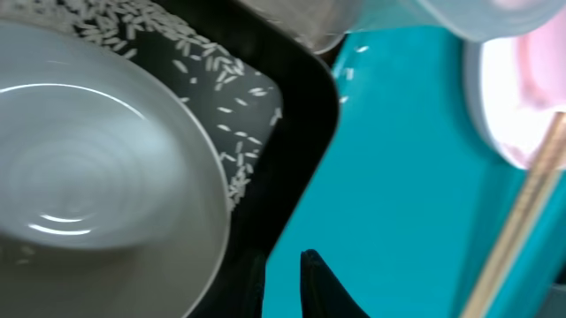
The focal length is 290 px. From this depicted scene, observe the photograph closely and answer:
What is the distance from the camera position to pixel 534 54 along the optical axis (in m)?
0.188

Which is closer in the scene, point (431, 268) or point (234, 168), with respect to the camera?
point (234, 168)

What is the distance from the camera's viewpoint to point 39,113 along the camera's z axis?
117mm

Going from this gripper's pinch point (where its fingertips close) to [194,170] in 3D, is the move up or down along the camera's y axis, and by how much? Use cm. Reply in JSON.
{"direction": "up", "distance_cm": 2.8}

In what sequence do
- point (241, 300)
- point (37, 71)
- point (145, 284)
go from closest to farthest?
point (241, 300) < point (37, 71) < point (145, 284)

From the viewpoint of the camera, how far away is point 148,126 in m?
0.133

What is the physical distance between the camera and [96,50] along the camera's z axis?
0.118 metres

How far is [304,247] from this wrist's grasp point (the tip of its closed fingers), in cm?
9.1

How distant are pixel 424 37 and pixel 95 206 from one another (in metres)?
0.202

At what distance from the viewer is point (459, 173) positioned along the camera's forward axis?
0.212 meters

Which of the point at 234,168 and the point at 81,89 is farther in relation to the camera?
the point at 234,168

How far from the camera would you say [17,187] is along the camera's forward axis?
0.121 metres

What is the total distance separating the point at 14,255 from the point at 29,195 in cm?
2.9

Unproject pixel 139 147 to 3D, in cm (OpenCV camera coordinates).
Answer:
(-6.8, -0.6, 13.4)

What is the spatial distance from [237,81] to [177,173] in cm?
5.4

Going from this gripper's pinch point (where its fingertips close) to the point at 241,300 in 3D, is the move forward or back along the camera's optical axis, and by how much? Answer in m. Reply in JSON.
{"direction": "back", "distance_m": 0.035}

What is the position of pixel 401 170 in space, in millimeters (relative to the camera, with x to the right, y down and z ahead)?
(80, 7, 193)

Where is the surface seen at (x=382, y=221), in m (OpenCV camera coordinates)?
(0.068, 0.043, 0.199)

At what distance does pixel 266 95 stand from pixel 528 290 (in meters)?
0.318

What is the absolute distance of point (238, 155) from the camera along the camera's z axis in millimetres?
152

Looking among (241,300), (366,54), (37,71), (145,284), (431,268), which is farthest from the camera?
(431,268)

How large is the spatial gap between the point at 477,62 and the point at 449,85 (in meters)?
0.022

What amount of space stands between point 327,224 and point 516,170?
175 millimetres

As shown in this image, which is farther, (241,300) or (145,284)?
(145,284)

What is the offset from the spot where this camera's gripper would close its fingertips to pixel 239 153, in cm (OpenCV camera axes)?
(-2.3, -3.7, 5.7)

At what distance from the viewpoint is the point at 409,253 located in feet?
0.711

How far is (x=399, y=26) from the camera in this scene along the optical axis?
0.163m
